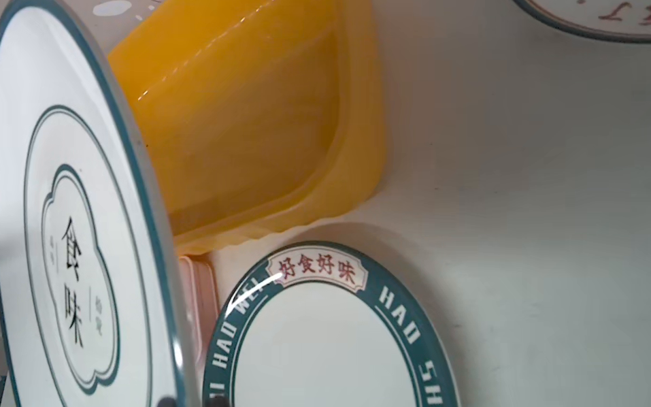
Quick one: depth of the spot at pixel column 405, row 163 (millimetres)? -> 316
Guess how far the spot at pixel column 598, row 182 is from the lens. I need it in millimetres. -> 258
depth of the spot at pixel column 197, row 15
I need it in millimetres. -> 435
